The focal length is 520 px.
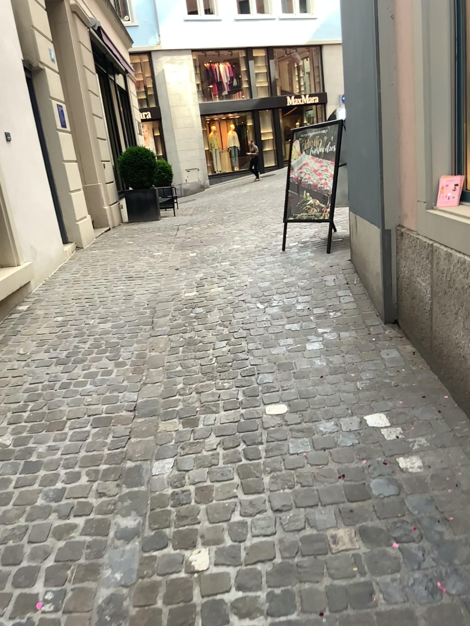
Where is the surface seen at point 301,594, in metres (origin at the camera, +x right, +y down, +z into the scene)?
(0.21, 0.89, 1.61)

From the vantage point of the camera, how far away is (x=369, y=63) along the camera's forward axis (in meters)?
3.09

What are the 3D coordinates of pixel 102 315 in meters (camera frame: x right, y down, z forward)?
(-1.02, 0.07, 4.05)

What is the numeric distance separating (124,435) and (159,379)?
54cm

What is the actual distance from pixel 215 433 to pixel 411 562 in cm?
106

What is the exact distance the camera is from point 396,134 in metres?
2.91

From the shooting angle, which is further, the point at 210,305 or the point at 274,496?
the point at 210,305

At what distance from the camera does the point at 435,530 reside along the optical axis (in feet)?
5.77

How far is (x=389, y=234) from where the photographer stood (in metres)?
3.15

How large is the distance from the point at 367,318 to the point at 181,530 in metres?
1.97

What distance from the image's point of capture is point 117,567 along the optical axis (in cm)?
180

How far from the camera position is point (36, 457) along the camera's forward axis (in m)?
2.42

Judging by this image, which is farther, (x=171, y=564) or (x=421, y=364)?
(x=421, y=364)

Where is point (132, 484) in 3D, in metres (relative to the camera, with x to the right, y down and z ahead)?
(-0.43, 0.75, 2.19)

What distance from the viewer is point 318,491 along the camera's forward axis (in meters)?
2.01

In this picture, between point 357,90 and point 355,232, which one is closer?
point 357,90

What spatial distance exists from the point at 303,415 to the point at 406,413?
0.47m

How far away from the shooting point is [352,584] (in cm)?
161

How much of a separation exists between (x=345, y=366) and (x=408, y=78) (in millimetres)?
1546

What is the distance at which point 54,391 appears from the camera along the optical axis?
2996 mm

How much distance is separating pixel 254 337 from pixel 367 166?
1.34 m

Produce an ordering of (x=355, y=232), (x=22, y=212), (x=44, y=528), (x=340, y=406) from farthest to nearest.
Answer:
1. (x=22, y=212)
2. (x=355, y=232)
3. (x=340, y=406)
4. (x=44, y=528)

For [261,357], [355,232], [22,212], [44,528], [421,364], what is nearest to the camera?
[44,528]
